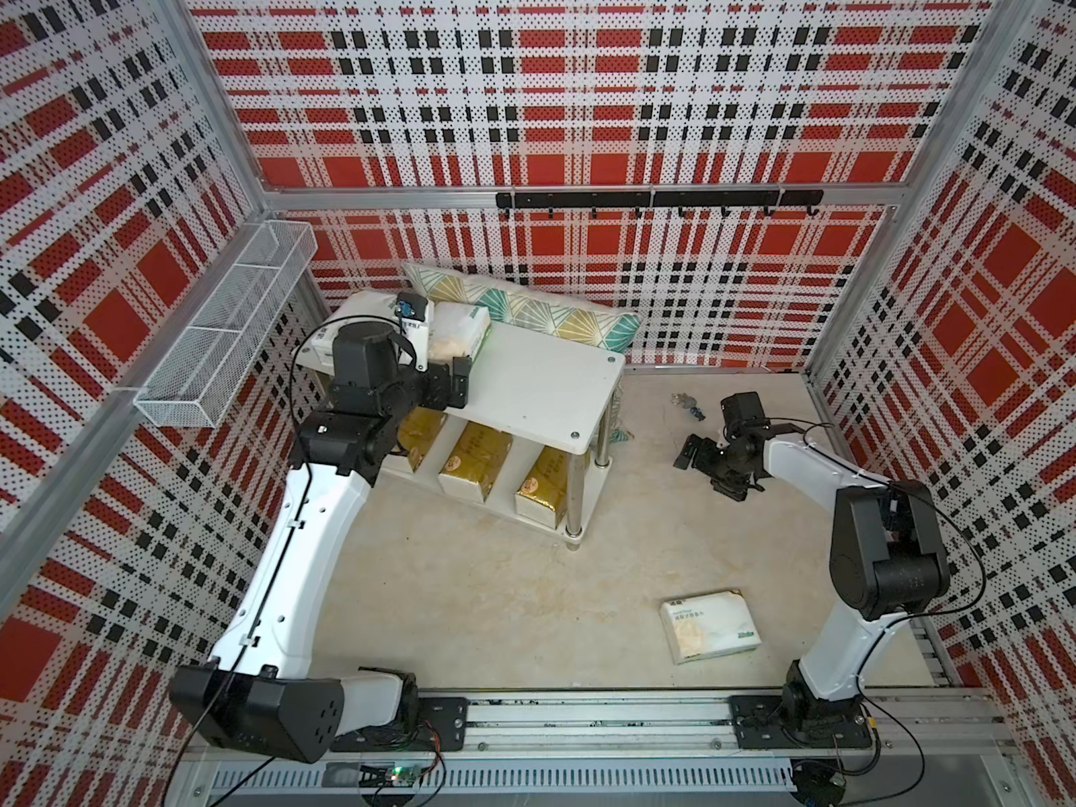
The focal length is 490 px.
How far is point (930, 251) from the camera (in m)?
0.896
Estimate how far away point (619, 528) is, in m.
0.962
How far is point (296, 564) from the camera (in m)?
0.422
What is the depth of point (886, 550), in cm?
50.0
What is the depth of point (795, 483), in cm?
64.6
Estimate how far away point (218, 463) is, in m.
0.816
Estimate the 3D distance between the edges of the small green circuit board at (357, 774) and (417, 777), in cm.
10.8
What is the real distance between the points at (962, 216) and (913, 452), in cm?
41.9
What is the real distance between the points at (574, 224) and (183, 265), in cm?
66.4
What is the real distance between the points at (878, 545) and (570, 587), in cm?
52.7
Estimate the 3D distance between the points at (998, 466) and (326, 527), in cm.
93.6
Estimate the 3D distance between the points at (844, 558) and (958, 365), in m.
0.537
